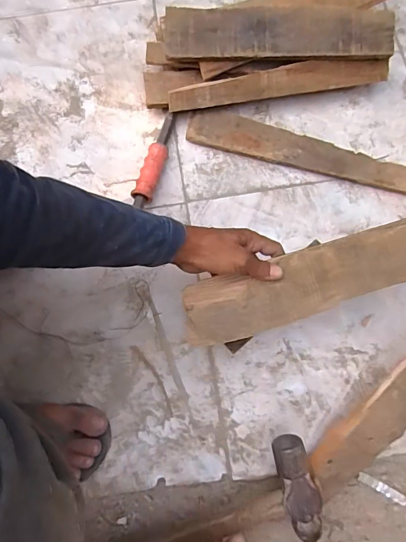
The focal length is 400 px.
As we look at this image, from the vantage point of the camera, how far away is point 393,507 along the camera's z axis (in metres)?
0.585

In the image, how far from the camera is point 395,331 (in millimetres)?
593

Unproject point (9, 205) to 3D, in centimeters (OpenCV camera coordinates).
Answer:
(-15.3, -5.3, 30.2)

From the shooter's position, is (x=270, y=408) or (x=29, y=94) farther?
(x=29, y=94)

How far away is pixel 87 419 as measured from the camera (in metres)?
0.531

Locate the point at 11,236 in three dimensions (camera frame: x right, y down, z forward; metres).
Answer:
(-0.151, -0.029, 0.306)

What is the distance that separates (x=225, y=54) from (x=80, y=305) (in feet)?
1.389

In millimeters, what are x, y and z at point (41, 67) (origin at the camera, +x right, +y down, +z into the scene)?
(-284, -356, 646)

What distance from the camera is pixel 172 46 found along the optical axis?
57.3 centimetres

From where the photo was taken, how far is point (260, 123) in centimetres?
61.5

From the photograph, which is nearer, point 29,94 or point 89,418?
point 89,418

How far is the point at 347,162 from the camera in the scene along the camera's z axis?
611 millimetres

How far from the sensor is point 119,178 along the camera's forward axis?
61.8 cm

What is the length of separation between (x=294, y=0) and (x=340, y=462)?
0.642m

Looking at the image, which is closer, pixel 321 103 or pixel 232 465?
pixel 232 465

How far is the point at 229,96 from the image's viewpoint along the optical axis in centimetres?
59.2

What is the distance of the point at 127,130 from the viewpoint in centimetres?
63.4

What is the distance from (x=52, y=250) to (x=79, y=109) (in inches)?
15.51

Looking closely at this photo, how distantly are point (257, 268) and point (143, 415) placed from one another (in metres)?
0.262

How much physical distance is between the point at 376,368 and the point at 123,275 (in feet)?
1.220

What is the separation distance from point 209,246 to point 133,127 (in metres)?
0.312
